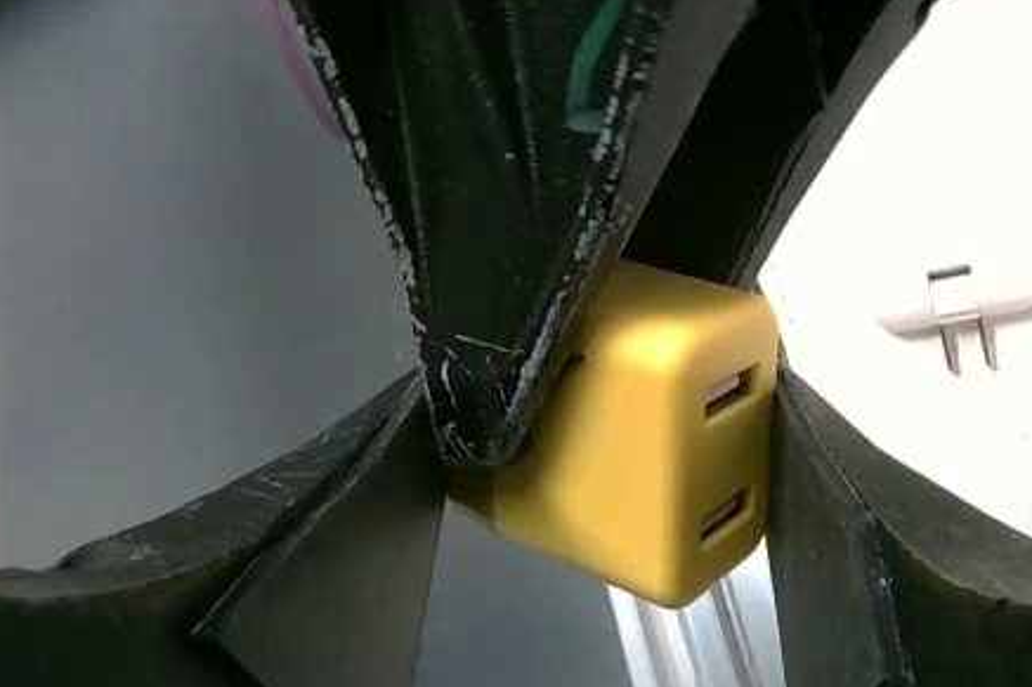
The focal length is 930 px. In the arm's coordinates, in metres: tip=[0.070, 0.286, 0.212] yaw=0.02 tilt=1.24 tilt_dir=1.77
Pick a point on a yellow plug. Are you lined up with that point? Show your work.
Yellow plug: at (636, 482)
Going straight down, the gripper lands at: (604, 387)
Gap right in the picture ≈ 0.018 m
Gap up in the picture ≈ -0.018 m
Picture right, in the arm's axes = (cos(yaw), sin(yaw)) = (cos(0.02), sin(0.02)) = (1.000, 0.020)
Picture up, in the arm's axes = (-sin(yaw), cos(yaw)) = (-0.020, 1.000)
Move = gap right · picture right + gap up · picture up = 0.018 · (1.000, 0.020) + (-0.018) · (-0.020, 1.000) = (0.018, -0.018) m
New position = tip + move = (0.070, 0.286) + (0.018, -0.018) = (0.088, 0.268) m
Length of the move = √(0.018² + (-0.018)²) = 0.025 m
Lined up (within 0.02 m)? 0.025 ≥ 0.02, so no
